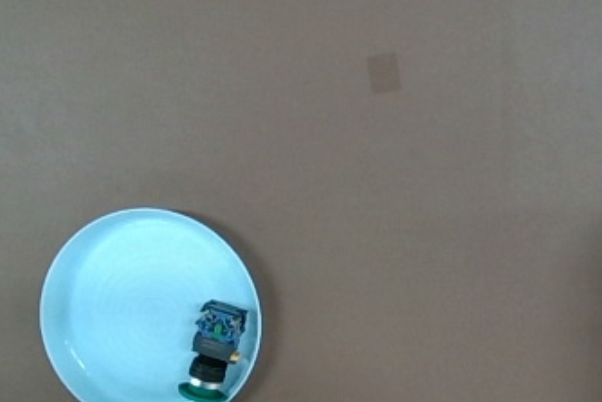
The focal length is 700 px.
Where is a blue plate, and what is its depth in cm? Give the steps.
Location: (121, 327)
Edge pixels: (40, 319), (262, 319)
Apparent size = 262 − 40 = 222 px
Real size ≈ 18.5 cm
Depth = focal length × real size / apparent size = 700 × 18.5 / 222 = 58.3 cm
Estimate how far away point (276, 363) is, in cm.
58.6
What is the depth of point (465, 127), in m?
0.55
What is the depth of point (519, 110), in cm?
54.9
